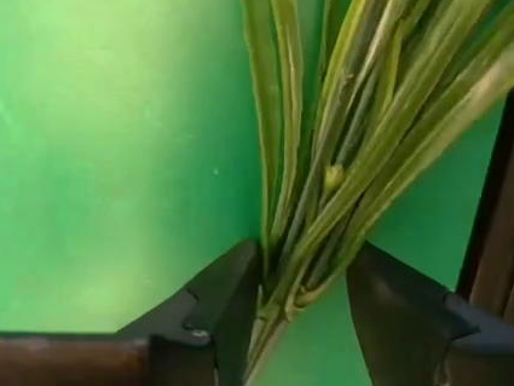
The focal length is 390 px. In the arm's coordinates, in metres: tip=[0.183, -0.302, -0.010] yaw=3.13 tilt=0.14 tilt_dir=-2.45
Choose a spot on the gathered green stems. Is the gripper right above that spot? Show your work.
Gathered green stems: at (347, 147)
Spot straight below the gripper: (288, 255)
Error right in the picture ≈ 0.016 m
Error up in the picture ≈ 0.030 m
Picture right, in the arm's axes = (cos(yaw), sin(yaw)) = (cos(3.13), sin(3.13)) = (-1.000, 0.012)
Picture up, in the arm's axes = (-sin(yaw), cos(yaw)) = (-0.012, -1.000)
Move = error right * picture right + error up * picture up = 0.016 * (-1.000, 0.012) + 0.030 * (-0.012, -1.000) = (-0.016, -0.030) m
New position = tip + move = (0.183, -0.302) + (-0.016, -0.030) = (0.167, -0.332) m
Length of the move = sqrt((-0.016)^2 + (-0.030)^2) = 0.034 m
Lined up (within 0.02 m)? 0.034 >= 0.02, so no
